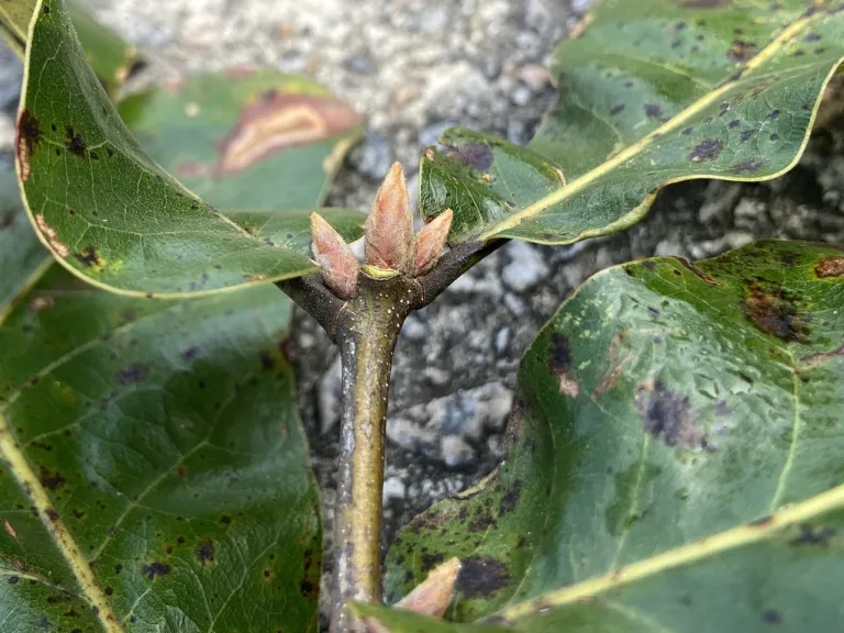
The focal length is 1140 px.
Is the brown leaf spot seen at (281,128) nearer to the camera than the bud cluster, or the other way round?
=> the bud cluster
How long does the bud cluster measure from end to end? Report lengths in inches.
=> 0.4 inches
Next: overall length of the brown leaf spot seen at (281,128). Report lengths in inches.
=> 0.5 inches
